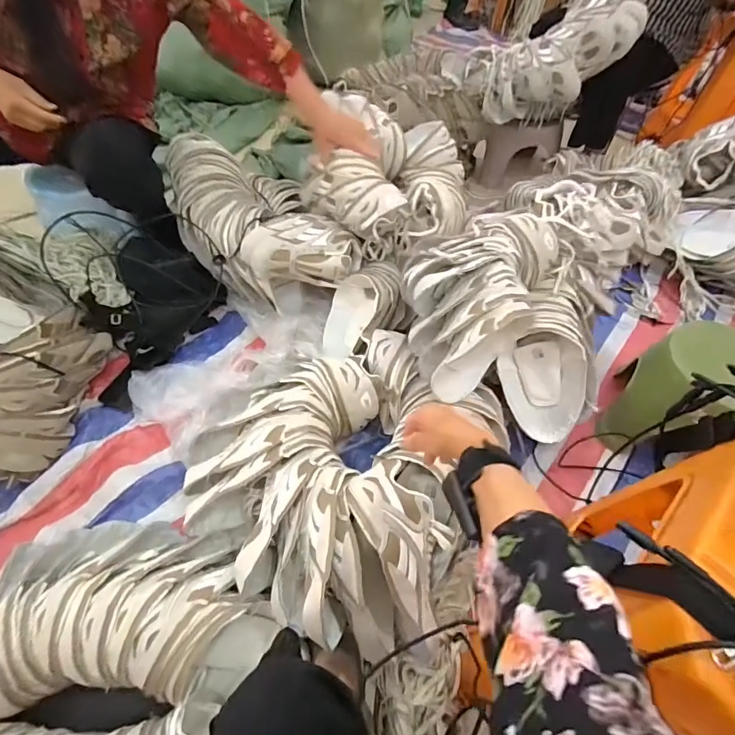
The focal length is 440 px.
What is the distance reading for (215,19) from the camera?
82.9cm

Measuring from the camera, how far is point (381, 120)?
1020 millimetres

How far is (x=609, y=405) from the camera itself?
93.6 centimetres

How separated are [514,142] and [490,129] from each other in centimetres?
9.0

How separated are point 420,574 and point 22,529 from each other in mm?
686

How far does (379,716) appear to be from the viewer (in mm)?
621

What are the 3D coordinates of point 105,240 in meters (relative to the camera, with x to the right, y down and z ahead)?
(-0.662, -0.322, 1.109)

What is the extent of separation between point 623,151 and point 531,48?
1.410ft

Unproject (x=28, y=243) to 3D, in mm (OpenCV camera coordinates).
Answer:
(-791, -289, 1023)

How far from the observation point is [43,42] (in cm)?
76.6

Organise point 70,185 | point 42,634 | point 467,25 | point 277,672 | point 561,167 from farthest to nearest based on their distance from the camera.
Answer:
point 467,25, point 561,167, point 70,185, point 42,634, point 277,672

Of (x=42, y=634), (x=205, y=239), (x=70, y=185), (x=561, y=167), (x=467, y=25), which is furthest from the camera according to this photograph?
(x=467, y=25)

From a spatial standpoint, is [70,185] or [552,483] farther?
[70,185]

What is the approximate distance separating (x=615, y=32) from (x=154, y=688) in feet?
5.146

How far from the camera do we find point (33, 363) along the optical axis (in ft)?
2.575

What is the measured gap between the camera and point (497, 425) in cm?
78.9

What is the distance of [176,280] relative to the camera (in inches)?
36.62

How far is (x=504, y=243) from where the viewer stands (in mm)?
834

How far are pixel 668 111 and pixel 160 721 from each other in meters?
2.100

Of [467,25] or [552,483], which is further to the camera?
[467,25]

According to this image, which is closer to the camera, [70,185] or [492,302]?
[492,302]

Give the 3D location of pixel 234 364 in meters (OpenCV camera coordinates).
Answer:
(-0.293, -0.007, 0.969)

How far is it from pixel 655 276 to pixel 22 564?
1576 mm
